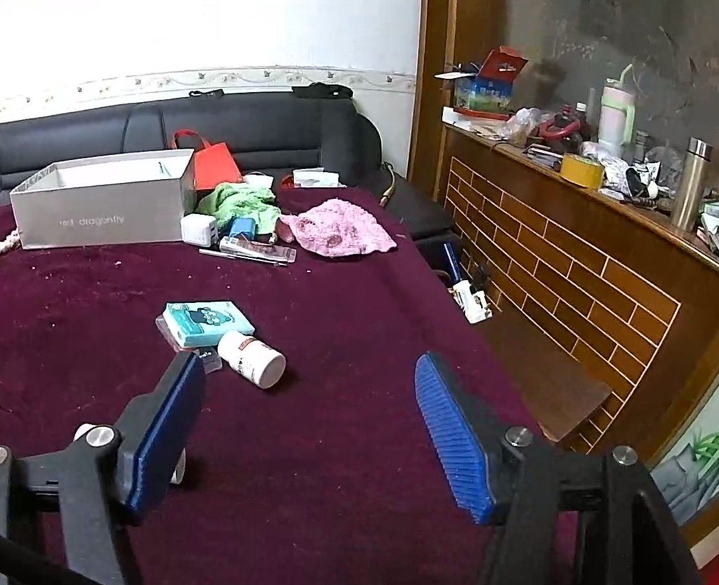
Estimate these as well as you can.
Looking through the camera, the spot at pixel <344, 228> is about 53.1 centimetres away.
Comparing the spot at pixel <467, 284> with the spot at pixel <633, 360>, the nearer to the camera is the spot at pixel <633, 360>.
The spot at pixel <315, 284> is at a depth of 46.6 centimetres.
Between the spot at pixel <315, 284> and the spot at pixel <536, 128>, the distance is 90.7 centimetres.
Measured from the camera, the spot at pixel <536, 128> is 99.2 centimetres away.
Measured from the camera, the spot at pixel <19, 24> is 90.5 centimetres away.
